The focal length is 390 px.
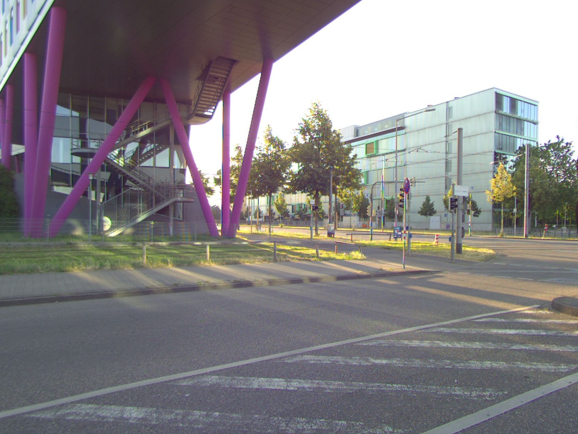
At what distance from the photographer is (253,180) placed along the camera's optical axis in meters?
58.3

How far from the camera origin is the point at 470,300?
7829mm

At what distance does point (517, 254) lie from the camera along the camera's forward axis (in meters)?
19.2

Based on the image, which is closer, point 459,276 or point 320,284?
point 320,284

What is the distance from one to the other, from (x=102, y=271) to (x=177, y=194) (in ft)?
70.7

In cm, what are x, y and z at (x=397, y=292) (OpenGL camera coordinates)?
(251, -167, -886)

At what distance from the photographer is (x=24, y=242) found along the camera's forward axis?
65.1ft

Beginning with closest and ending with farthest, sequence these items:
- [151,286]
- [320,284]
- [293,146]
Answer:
1. [151,286]
2. [320,284]
3. [293,146]

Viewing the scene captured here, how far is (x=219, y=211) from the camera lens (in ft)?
108

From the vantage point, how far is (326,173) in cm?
3812

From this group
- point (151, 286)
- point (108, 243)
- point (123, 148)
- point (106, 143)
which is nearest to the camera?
point (151, 286)

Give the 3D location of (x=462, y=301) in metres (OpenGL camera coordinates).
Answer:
(3.54, -1.65, -7.83)

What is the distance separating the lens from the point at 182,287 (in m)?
9.33

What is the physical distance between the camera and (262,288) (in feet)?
31.0

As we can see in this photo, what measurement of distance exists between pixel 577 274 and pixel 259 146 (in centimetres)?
4045

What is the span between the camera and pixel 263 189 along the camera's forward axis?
48167 millimetres

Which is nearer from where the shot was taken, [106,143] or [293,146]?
[106,143]

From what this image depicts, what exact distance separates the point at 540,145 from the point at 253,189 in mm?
52621

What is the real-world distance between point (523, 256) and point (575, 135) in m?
58.5

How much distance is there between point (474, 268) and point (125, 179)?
30070 millimetres

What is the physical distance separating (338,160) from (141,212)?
1893 centimetres

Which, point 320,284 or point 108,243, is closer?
point 320,284

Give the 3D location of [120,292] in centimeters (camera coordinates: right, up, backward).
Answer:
(-371, -161, -857)
